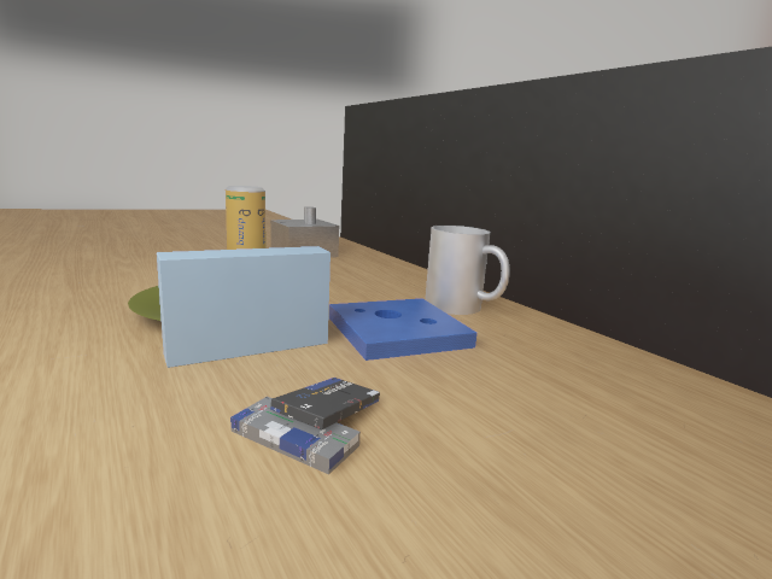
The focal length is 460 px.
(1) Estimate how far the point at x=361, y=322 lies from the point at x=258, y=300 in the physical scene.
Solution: 4 inches
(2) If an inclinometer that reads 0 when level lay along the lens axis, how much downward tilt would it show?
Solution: 15°
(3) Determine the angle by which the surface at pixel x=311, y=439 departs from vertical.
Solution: 90°
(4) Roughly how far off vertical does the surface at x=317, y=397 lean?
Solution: 79°
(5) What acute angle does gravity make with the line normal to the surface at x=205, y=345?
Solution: 90°
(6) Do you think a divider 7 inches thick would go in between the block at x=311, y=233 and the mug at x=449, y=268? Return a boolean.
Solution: true
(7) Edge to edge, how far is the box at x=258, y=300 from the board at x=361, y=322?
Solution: 1 inch
